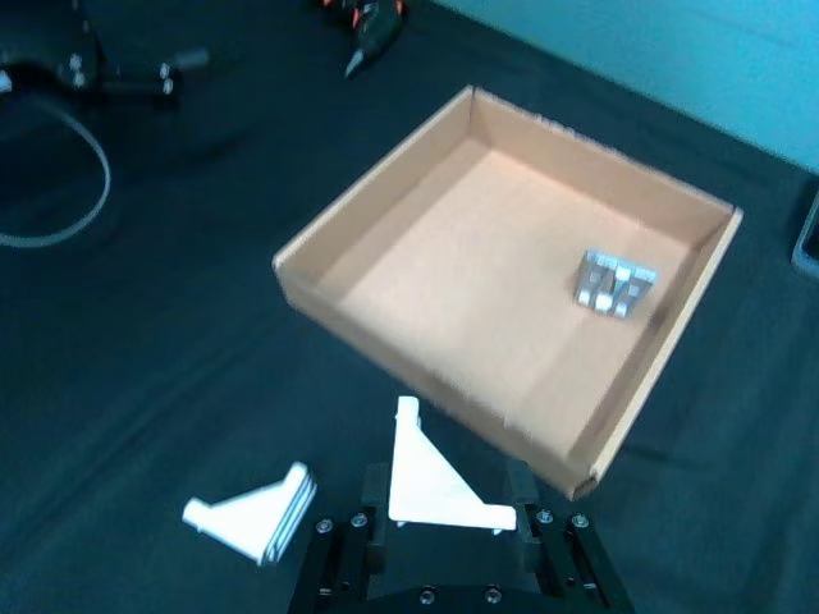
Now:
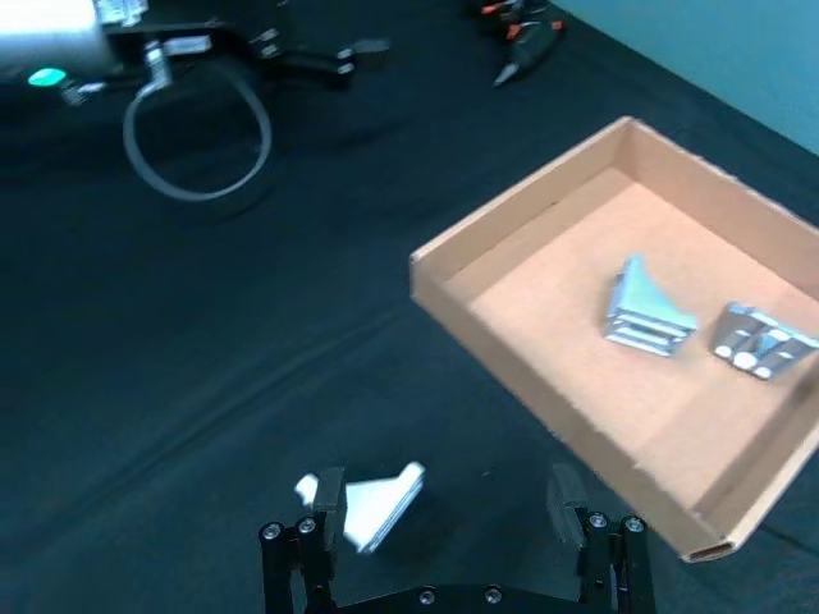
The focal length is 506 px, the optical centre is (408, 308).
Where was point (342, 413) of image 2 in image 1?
[231, 431]
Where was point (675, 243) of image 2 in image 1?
[533, 203]
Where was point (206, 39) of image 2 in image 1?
[7, 77]
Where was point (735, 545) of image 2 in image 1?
[598, 475]
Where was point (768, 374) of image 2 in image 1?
[624, 312]
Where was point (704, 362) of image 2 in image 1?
[570, 312]
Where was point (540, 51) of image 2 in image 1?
[386, 34]
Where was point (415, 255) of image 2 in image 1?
[275, 262]
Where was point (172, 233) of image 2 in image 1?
[26, 282]
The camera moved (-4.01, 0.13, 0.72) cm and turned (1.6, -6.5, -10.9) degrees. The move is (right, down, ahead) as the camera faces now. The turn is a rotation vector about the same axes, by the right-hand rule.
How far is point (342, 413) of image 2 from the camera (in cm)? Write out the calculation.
In image 1: (231, 431)
Lens distortion: small
Without the rotation = (231, 431) rotated by (-1.6, 6.5, 10.9) degrees = (272, 412)
Shift in x = 272 - 342 = -70 px
Pixels from centre = 272 - 408 = -136 px
Depth = (focal length * move right - pixels from centre * move ahead) / shift = (506 * (-4.01) - (-136) * 0.72) / (-70) = (-2029.06 - (-97.92)) / (-70) = -1931.14 / (-70) = 27.6 cm
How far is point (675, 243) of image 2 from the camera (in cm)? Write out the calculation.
In image 1: (533, 203)
Lens distortion: small
Without the rotation = (533, 203) rotated by (-1.6, 6.5, 10.9) degrees = (612, 246)
Shift in x = 612 - 675 = -63 px
Pixels from centre = 612 - 408 = 204 px
Depth = (focal length * move right - pixels from centre * move ahead) / shift = (506 * (-4.01) - 204 * 0.72) / (-63) = (-2029.06 - 146.88) / (-63) = -2175.94 / (-63) = 34.5 cm
